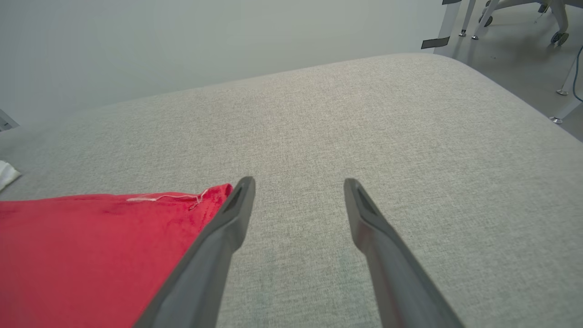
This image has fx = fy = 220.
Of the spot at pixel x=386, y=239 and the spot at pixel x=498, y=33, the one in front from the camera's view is the spot at pixel x=386, y=239.
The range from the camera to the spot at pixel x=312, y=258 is 15cm.
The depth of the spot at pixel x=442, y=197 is 16cm.
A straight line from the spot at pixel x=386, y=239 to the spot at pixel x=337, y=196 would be 10cm long.
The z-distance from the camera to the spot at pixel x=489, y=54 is 109cm.
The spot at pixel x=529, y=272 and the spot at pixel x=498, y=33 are 178cm apart.
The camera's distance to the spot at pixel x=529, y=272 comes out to 13cm.
